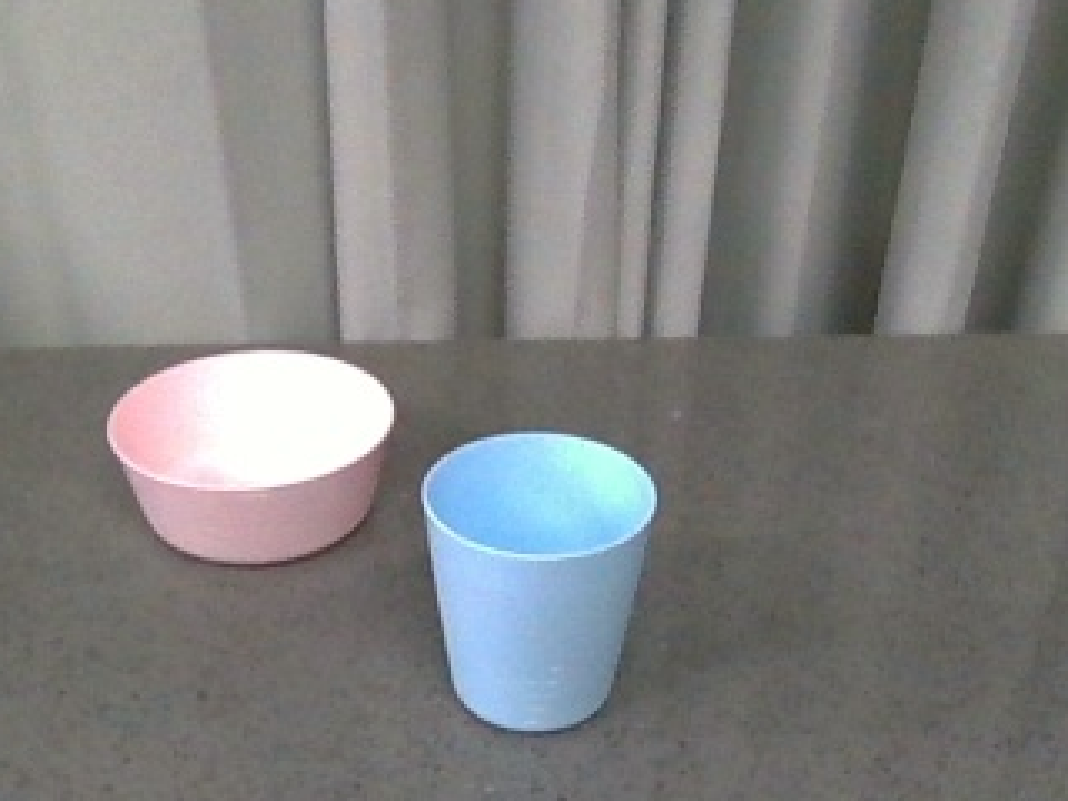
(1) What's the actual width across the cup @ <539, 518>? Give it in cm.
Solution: 6.5 centimeters
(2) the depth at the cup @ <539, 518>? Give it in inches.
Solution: 18.6 inches
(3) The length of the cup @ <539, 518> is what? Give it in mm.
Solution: 102 millimeters
